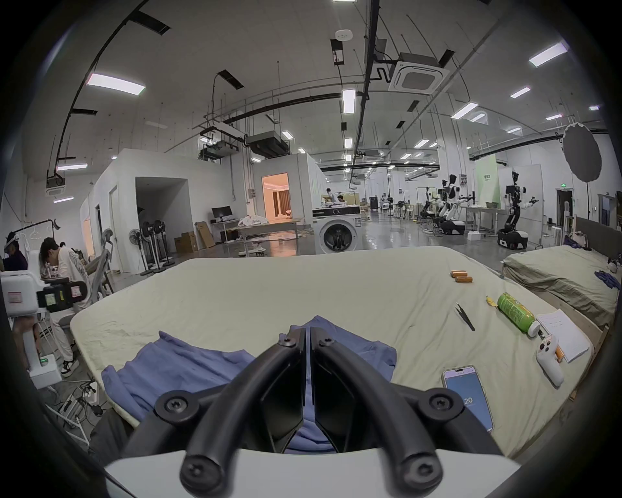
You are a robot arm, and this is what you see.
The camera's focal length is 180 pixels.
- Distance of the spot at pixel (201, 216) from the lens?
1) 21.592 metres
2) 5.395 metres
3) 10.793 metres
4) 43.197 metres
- 2
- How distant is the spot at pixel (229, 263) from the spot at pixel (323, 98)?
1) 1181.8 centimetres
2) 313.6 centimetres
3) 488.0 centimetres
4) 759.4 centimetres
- 3
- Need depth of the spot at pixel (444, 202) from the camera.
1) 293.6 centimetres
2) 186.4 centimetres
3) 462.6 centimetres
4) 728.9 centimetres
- 3
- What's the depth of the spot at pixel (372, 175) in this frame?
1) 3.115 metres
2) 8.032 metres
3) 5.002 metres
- 2
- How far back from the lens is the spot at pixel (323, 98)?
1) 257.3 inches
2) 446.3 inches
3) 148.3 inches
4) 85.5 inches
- 3
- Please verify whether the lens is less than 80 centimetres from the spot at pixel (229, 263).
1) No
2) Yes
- 1
